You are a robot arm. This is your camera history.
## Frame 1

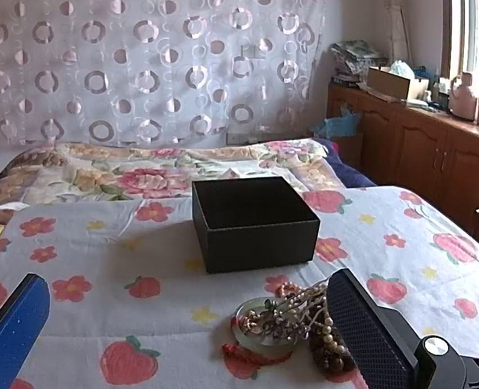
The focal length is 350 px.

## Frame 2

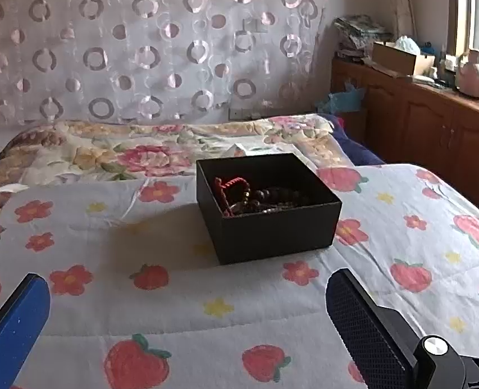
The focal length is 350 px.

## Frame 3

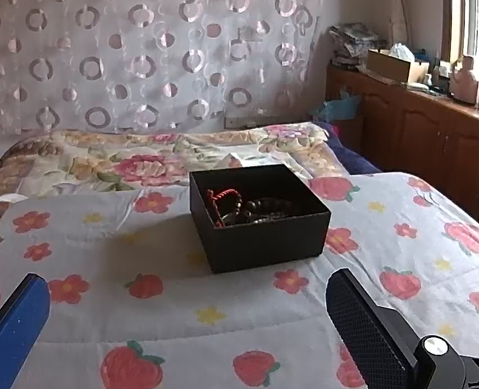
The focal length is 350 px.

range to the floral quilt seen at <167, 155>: 1.31 metres
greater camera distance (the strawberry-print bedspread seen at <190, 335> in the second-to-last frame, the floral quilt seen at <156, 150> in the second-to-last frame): The floral quilt
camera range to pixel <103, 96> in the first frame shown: 2.00 metres
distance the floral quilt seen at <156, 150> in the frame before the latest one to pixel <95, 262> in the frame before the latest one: 0.99 metres
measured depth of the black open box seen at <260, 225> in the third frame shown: 0.33 metres
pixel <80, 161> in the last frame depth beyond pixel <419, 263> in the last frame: 0.79 metres
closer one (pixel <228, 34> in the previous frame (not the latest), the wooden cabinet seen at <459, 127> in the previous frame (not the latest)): The wooden cabinet seen at <459, 127> in the previous frame (not the latest)
